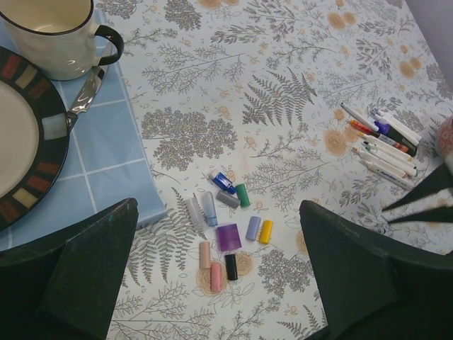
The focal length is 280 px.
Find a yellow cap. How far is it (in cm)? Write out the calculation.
Pixel: (265, 236)
Edges: (263, 243), (269, 220)
Size in the image = √((269 − 263)² + (243 − 220)²) = 24 px
Real size ≈ 3.0 cm
Distance from the camera = focal length × real size / size in the image = 280 × 3.0 / 24 = 35.0 cm
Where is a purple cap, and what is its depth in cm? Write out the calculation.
Pixel: (228, 239)
Edges: (225, 225), (231, 249)
Size in the image = √((231 − 225)² + (249 − 225)²) = 25 px
Real size ≈ 3.0 cm
Distance from the camera = focal length × real size / size in the image = 280 × 3.0 / 25 = 33.6 cm
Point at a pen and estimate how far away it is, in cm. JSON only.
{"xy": [356, 115], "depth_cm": 48.0}
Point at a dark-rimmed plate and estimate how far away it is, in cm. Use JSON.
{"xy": [33, 125], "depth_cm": 30.1}
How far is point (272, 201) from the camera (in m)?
0.387
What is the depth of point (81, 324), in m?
0.091
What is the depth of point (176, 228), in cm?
33.6
